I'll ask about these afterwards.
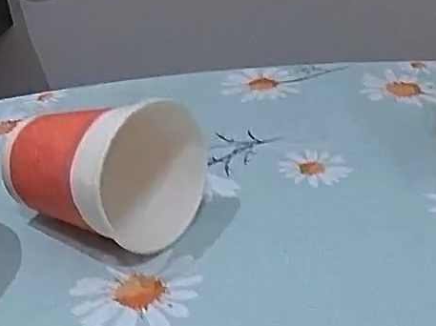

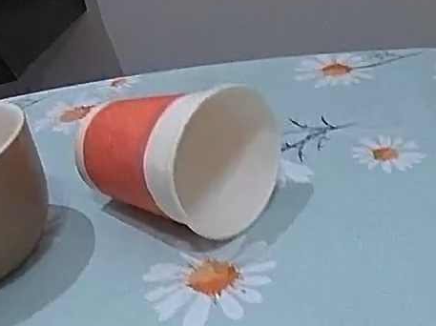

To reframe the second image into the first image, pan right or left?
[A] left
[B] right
[B]

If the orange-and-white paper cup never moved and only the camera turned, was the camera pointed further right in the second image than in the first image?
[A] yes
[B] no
[B]

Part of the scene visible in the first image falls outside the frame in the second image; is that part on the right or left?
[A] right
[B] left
[A]

